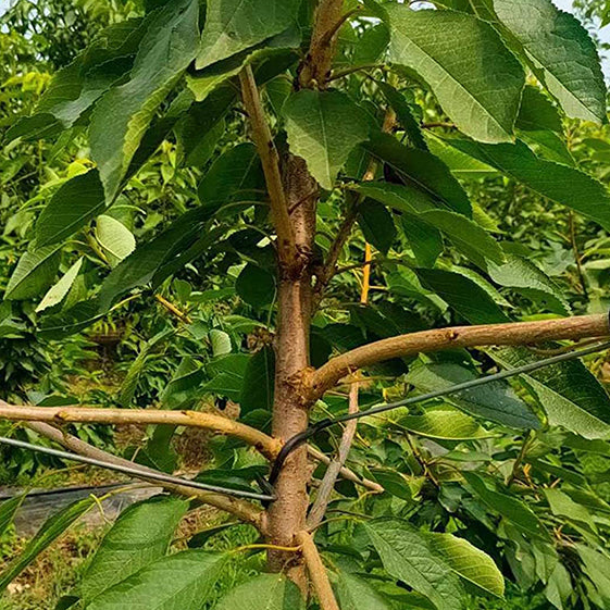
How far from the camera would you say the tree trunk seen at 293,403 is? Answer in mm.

972 mm

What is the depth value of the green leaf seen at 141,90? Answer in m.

0.815 m

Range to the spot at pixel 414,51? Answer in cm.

84.3 cm

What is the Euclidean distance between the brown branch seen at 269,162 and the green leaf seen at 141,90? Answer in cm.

13.7 cm

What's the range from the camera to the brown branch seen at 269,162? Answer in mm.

920 mm

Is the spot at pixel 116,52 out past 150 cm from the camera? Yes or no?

no

